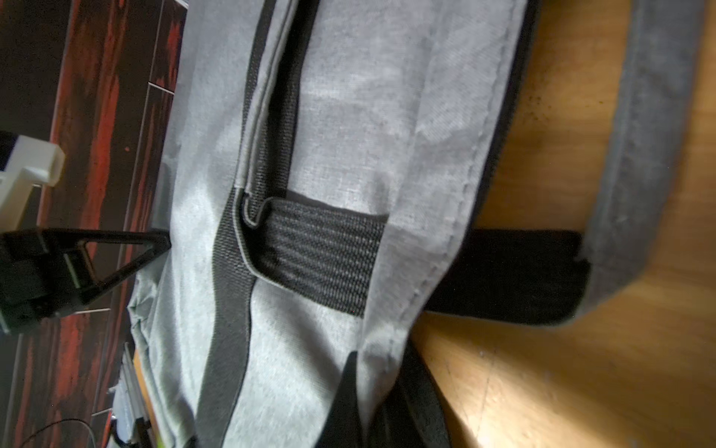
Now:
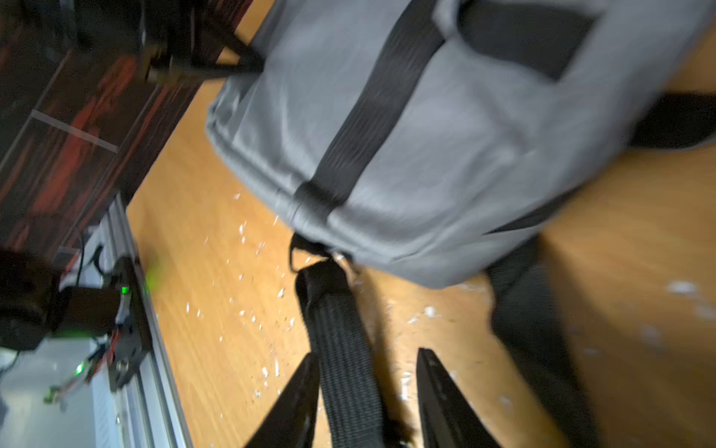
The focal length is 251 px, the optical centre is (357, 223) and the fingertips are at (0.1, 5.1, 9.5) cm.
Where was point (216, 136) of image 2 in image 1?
[140, 339]
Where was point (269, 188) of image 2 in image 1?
[168, 435]
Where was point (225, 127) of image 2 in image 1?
[145, 329]
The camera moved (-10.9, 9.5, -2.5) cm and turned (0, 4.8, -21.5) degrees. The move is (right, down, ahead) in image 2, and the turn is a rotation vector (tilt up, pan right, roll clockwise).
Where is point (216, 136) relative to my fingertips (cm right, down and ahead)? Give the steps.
Same point in image 1: (140, 339)
Lens distortion: small
Without the rotation = (140, 339) rotated by (0, -4.8, 21.5) degrees = (69, 250)
Disparity in x = 69 - 216 = -147 px
Pixels from centre = 69 - 357 = -288 px
Depth = (focal length · move right - pixels from centre · move ahead) / disparity = (251 · (-10.9) - (-288) · (-2.5)) / (-147) = (-2735.9 - 720) / (-147) = -3455.9 / (-147) = 23.5 cm
Right of the camera ≈ -13.2 cm
Down from the camera ≈ -7.6 cm
Offset = (right, down, depth) - fingertips = (-13.2, -7.6, 23.5) - (0.1, 5.1, 9.5) = (-13.3, -12.7, 14.0) cm
Is that point where the fingertips would close? no
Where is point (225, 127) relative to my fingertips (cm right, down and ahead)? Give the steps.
Same point in image 1: (145, 329)
Lens distortion: small
Without the rotation = (145, 329) rotated by (0, -4.8, 21.5) degrees = (79, 242)
Disparity in x = 79 - 225 = -146 px
Pixels from centre = 79 - 357 = -278 px
Depth = (focal length · move right - pixels from centre · move ahead) / disparity = (251 · (-10.9) - (-278) · (-2.5)) / (-146) = (-2735.9 - 695) / (-146) = -3430.9 / (-146) = 23.5 cm
Right of the camera ≈ -12.3 cm
Down from the camera ≈ -8.4 cm
Offset = (right, down, depth) - fingertips = (-12.3, -8.4, 23.5) - (0.1, 5.1, 9.5) = (-12.4, -13.5, 14.0) cm
Is that point where the fingertips would close? no
